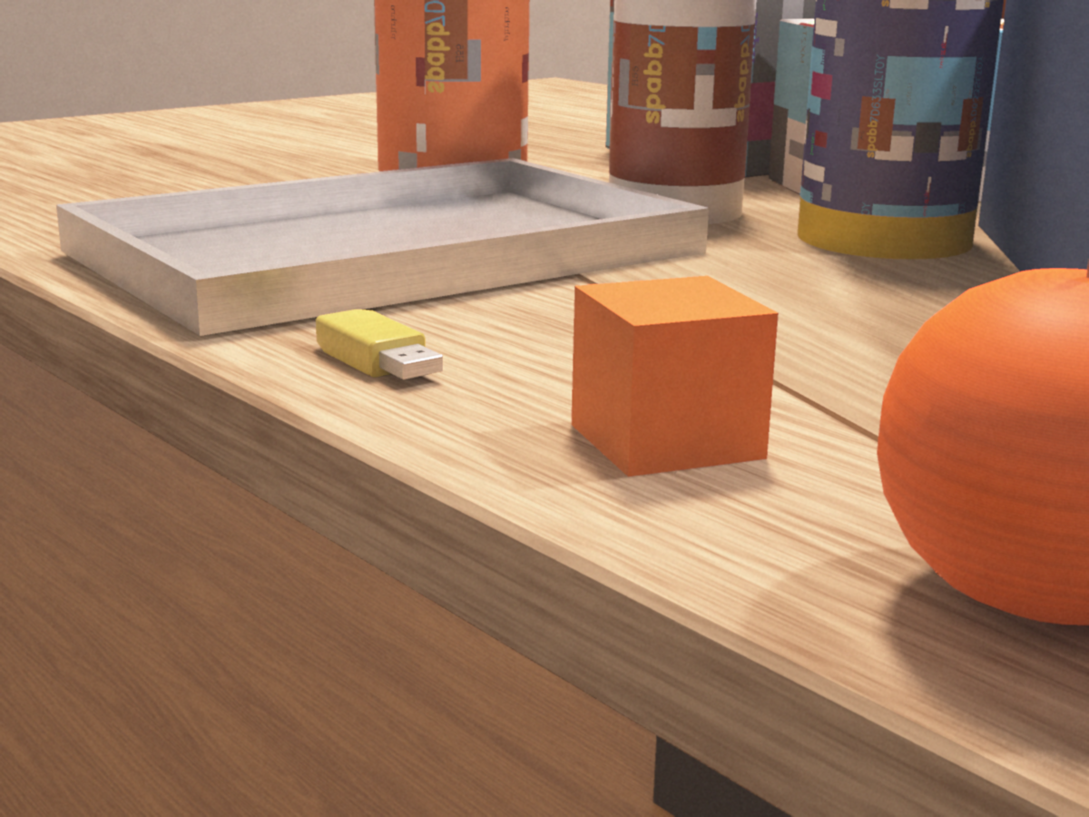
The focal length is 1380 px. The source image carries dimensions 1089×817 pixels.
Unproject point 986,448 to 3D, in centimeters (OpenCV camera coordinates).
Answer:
(6.8, 0.6, 21.0)

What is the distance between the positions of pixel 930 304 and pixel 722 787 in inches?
37.19

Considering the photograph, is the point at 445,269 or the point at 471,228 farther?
the point at 471,228

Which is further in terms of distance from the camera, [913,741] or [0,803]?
[0,803]

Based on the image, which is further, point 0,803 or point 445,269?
point 0,803

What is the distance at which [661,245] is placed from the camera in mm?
475

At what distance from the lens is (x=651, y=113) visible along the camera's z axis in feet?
1.709

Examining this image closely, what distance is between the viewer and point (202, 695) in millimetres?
1543

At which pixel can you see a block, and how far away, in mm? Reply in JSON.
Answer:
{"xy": [672, 373], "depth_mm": 292}

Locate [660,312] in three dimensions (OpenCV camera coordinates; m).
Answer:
(0.025, -0.020, 0.294)

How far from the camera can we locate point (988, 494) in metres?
0.211

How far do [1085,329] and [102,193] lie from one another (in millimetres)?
463

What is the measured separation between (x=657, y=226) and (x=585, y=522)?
218 mm

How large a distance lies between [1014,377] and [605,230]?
0.853 feet

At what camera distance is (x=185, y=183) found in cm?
60.2

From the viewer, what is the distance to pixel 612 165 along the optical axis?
21.45 inches

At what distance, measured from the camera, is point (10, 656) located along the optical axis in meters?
1.616

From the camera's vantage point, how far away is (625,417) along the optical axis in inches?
11.58
